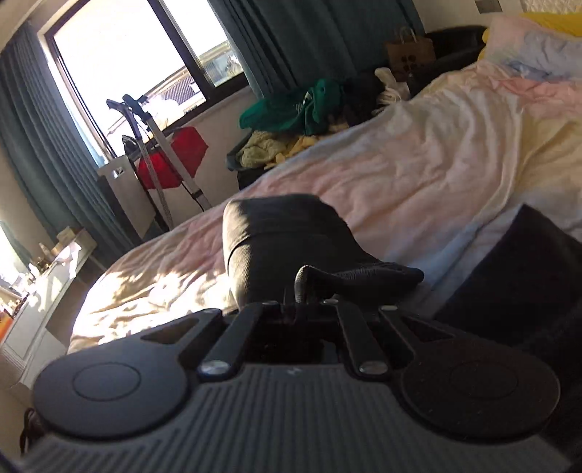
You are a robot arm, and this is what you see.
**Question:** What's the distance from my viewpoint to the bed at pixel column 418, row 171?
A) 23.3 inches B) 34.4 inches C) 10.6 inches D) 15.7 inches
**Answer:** D) 15.7 inches

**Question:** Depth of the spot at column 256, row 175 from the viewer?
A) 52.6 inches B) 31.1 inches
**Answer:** A) 52.6 inches

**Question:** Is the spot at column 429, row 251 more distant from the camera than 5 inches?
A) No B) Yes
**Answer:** B) Yes

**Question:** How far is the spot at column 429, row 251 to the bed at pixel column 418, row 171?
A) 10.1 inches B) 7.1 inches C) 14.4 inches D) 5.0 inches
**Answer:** B) 7.1 inches

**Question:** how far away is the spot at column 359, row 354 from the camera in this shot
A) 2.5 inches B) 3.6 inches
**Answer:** A) 2.5 inches

